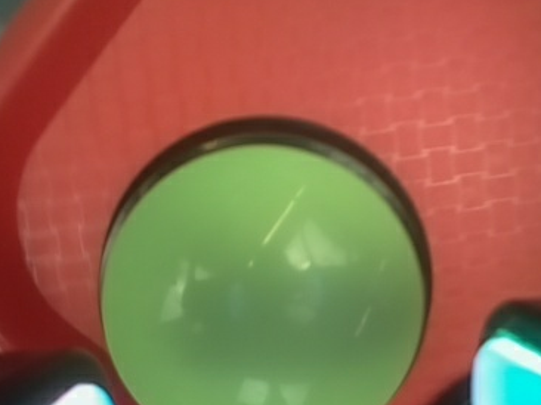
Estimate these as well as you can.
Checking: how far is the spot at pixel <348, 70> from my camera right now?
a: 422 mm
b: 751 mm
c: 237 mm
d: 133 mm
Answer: d
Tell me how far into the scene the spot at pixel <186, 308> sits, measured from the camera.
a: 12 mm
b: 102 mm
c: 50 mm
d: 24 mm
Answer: b
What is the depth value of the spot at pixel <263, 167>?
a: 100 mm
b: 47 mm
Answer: a
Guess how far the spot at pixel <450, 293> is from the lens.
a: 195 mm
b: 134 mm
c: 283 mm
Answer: b
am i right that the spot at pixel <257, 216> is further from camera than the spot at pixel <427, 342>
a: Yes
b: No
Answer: b
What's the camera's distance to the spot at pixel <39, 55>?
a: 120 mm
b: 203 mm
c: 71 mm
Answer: a
